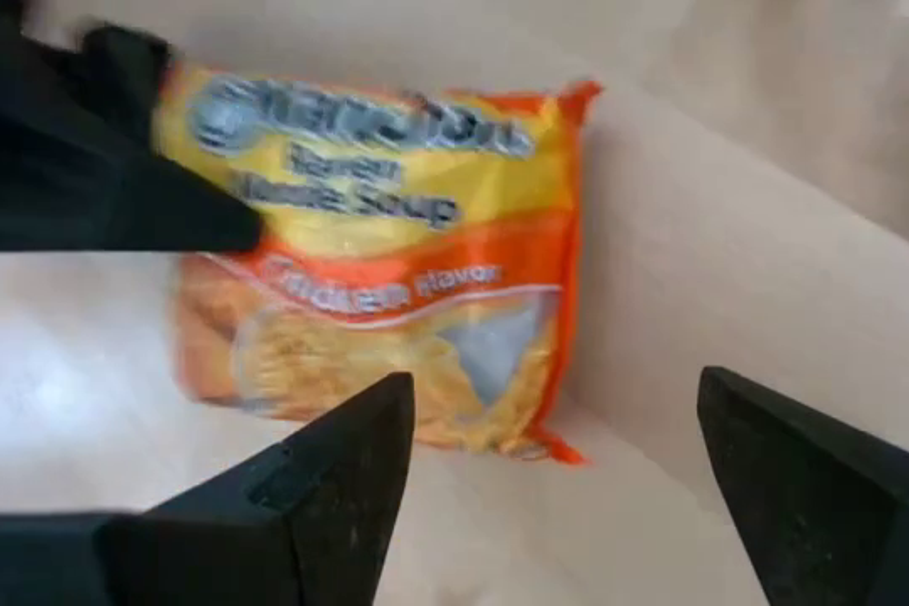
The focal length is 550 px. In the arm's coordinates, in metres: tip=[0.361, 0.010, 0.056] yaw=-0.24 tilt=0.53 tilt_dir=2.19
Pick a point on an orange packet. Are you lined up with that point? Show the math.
Orange packet: at (382, 253)
Spot straight below the gripper: (629, 357)
Offset right in the image ≈ -0.057 m
Offset up in the image ≈ 0.030 m
Image right, in the arm's axes = (cos(yaw), sin(yaw)) = (cos(-0.24), sin(-0.24)) = (0.971, -0.238)
Image up, in the arm's axes = (-sin(yaw), cos(yaw)) = (0.238, 0.971)
Move = offset right × image right + offset up × image up = -0.057 × (0.971, -0.238) + 0.030 × (0.238, 0.971) = (-0.048, 0.043) m
Target = tip + move = (0.361, 0.010) + (-0.048, 0.043) = (0.313, 0.053) m
Distance to move = √((-0.048)² + 0.043²) = 0.064 m
Lined up (within 0.02 m)? 0.064 ≥ 0.02, so no
